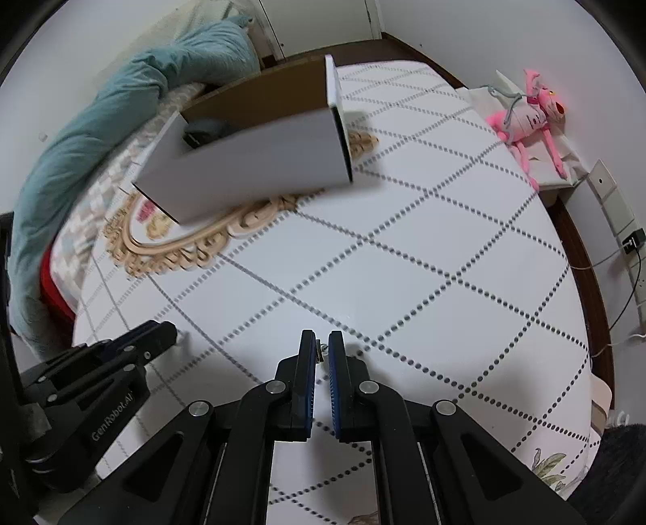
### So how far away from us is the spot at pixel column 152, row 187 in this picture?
16.7 cm.

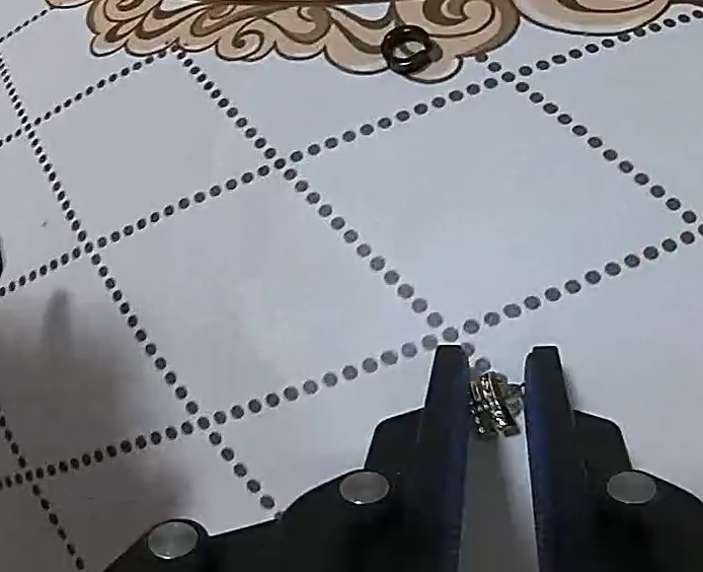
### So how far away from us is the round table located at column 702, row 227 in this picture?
12.5 cm.

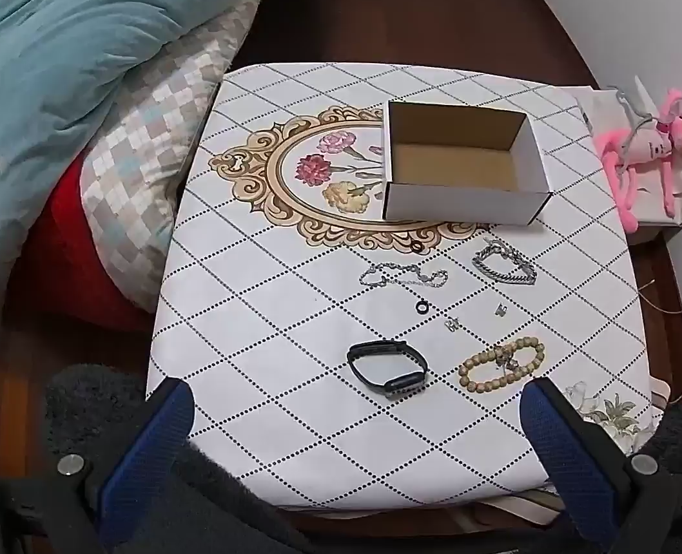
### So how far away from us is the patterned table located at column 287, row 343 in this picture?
38.5 cm.

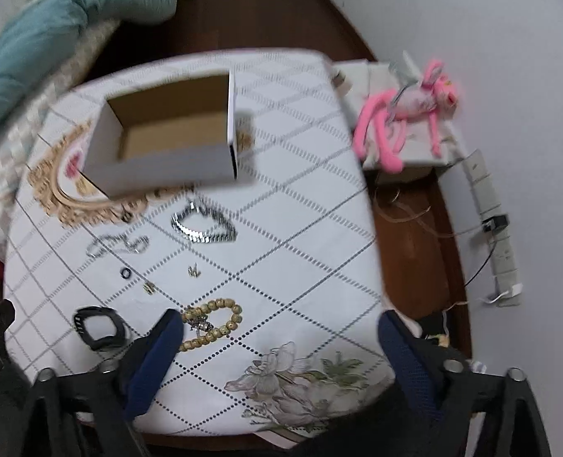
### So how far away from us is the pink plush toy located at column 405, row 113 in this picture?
64.6 cm.

